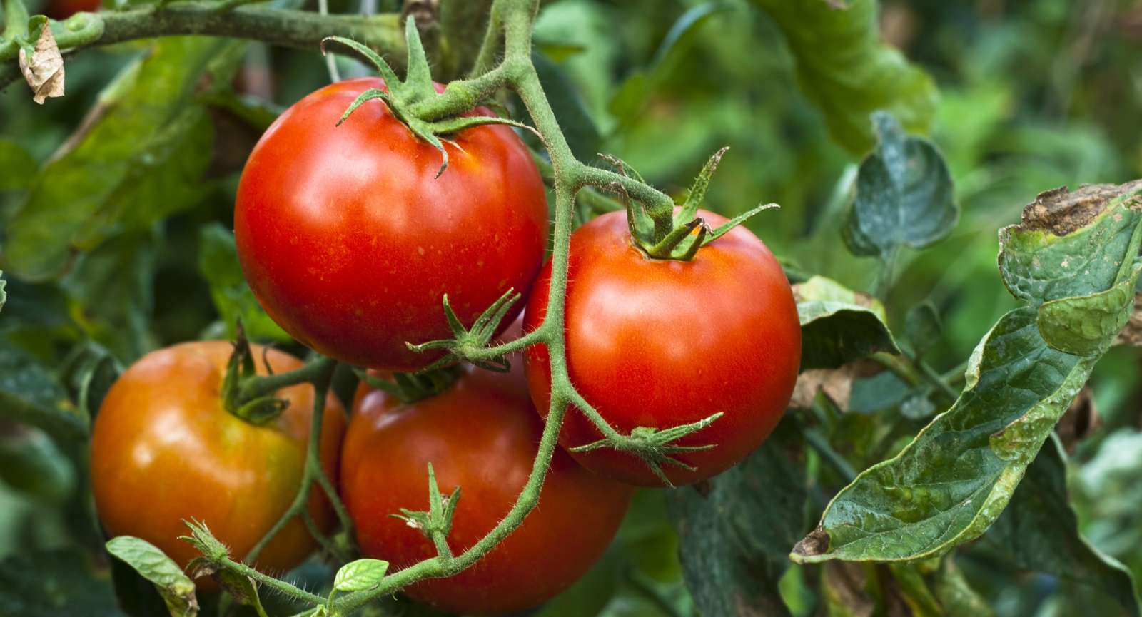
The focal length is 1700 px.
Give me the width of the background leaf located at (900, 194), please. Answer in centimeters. 3.1 centimeters
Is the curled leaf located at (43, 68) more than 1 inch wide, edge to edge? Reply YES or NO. NO
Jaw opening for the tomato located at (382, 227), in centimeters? 7.0 centimeters
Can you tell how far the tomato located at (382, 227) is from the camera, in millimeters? 374 millimeters
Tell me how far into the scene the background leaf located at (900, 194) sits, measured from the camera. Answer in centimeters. 51.3 centimeters
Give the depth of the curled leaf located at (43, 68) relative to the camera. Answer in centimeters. 40.3 centimeters
